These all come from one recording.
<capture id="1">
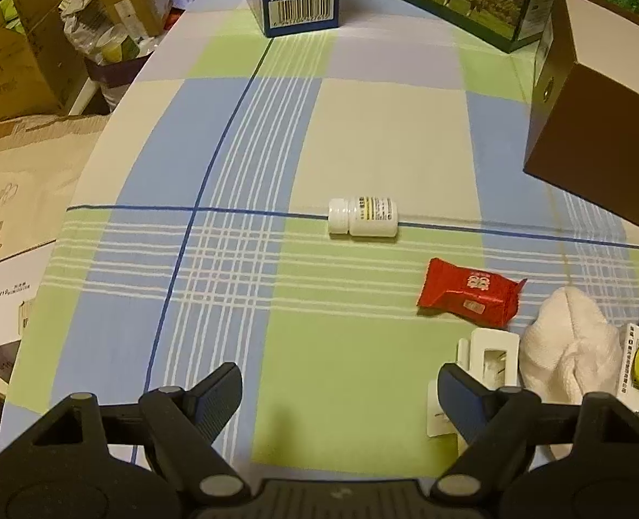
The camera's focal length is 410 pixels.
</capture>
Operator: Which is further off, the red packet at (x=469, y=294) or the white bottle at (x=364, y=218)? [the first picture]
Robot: white bottle
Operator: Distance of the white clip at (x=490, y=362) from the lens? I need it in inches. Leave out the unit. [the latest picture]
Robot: 8.6
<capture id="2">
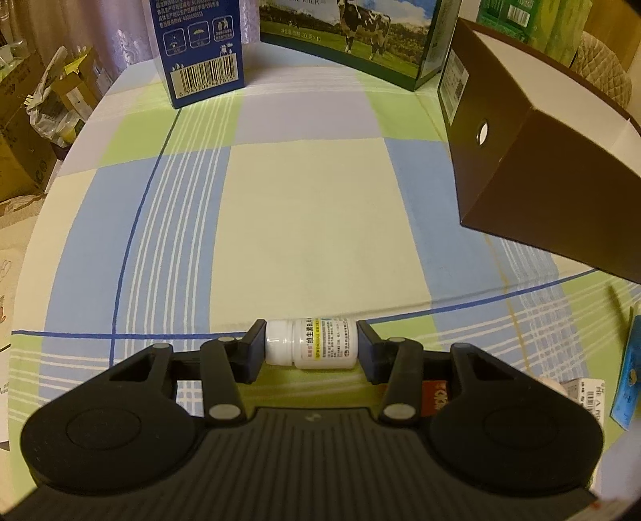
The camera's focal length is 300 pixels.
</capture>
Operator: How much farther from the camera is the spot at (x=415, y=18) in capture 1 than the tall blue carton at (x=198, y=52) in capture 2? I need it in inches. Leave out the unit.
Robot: 8.3
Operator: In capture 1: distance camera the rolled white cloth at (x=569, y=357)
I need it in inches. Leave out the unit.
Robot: 6.8
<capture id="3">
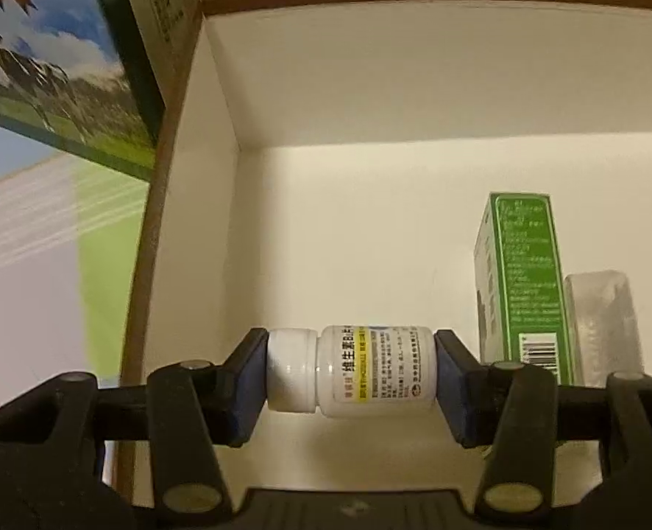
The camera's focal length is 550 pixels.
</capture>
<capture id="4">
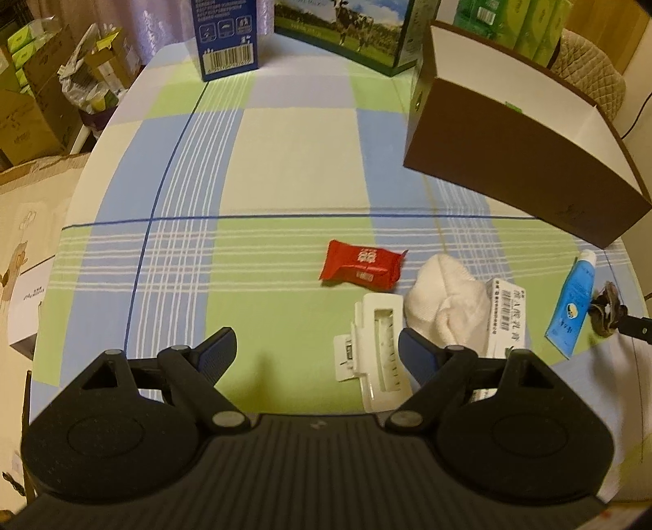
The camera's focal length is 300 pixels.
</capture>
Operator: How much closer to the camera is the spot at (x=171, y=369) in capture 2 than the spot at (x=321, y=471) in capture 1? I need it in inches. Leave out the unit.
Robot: 4.8
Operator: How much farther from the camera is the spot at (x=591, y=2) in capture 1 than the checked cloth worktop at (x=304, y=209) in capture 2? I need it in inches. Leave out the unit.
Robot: 3.9
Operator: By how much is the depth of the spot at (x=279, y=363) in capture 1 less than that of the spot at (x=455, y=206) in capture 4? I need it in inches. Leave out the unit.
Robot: 2.5
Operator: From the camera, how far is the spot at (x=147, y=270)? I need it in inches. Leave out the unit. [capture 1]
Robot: 10.8
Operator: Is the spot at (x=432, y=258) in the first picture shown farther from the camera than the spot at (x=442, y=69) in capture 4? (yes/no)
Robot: no
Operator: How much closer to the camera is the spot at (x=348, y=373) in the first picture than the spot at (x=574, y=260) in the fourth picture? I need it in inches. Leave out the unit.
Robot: 2.0
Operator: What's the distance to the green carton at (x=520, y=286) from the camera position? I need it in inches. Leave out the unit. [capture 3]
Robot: 8.7
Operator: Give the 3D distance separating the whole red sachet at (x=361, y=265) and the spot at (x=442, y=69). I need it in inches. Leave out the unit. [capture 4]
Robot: 15.5
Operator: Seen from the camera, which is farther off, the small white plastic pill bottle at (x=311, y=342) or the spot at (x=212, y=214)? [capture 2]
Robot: spot at (x=212, y=214)
